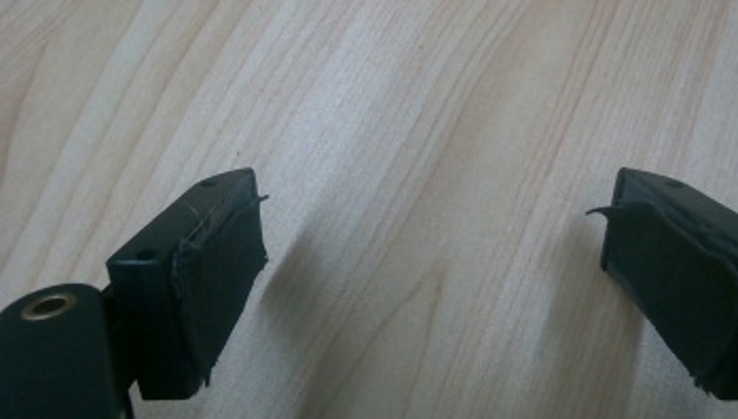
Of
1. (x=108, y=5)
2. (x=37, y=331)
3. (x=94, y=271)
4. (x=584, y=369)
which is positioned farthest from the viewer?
(x=108, y=5)

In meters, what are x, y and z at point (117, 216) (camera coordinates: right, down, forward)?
(-0.063, 0.002, 0.120)

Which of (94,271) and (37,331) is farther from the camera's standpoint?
(94,271)

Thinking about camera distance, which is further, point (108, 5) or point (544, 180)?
point (108, 5)

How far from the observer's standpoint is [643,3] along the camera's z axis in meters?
0.12

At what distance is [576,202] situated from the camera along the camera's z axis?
0.345ft

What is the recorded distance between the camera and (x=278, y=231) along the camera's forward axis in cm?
11.3

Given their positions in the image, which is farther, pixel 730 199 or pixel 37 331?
pixel 730 199

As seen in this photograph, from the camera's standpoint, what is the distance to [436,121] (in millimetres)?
117

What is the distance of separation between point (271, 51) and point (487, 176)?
71mm

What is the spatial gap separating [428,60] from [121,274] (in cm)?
9.2

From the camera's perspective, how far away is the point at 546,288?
9.9 centimetres

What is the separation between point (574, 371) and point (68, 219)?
0.13 metres

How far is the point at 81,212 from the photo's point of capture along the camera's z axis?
0.400 feet

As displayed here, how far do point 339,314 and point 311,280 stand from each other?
0.034 ft

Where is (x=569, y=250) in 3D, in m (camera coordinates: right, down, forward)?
(0.046, 0.009, 0.102)

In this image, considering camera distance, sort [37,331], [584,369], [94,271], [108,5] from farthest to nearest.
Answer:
[108,5]
[94,271]
[584,369]
[37,331]

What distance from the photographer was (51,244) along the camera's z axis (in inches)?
4.73

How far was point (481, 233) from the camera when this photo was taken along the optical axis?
10.6cm

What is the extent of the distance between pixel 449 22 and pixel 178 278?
0.10 m

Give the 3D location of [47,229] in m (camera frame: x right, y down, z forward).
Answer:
(-0.081, 0.005, 0.122)

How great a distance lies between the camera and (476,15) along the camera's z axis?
0.415 feet

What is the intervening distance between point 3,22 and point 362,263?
141 millimetres
